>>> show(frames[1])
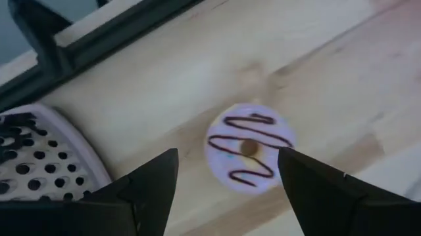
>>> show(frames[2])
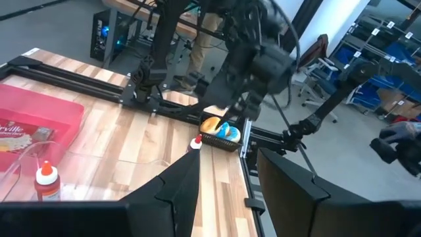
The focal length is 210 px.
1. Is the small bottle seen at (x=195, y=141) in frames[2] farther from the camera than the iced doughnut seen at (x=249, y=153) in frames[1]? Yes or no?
yes
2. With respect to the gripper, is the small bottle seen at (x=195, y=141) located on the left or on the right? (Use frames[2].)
left
